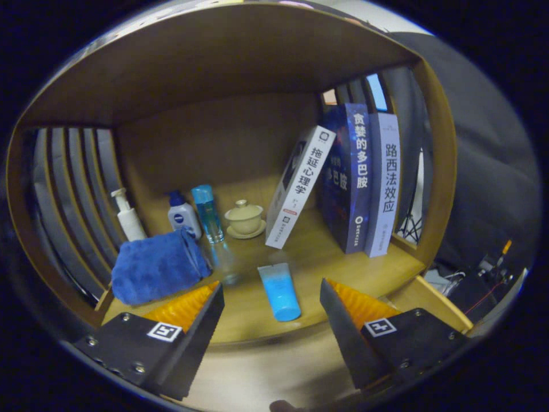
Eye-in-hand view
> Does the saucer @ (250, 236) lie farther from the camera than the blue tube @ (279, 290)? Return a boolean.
True
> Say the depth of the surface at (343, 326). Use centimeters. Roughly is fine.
8 centimeters
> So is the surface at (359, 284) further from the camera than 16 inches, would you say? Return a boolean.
False
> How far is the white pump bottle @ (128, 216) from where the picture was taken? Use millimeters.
297 millimeters
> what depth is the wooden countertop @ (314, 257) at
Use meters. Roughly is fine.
0.30 meters
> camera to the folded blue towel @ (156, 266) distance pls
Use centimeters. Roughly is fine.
21 centimeters
